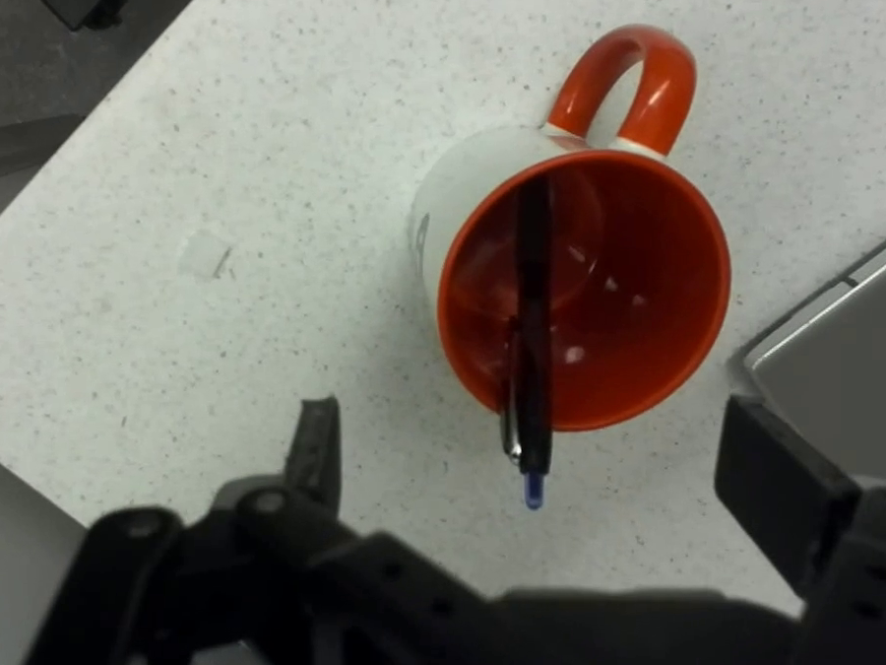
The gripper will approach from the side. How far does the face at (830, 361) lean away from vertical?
About 88 deg.
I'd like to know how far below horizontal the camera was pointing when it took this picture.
About 70 deg.
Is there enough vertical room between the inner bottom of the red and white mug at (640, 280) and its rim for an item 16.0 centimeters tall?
No.
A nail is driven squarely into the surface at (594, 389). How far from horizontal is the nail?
About 1 deg.
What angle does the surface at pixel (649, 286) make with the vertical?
About 5 deg.
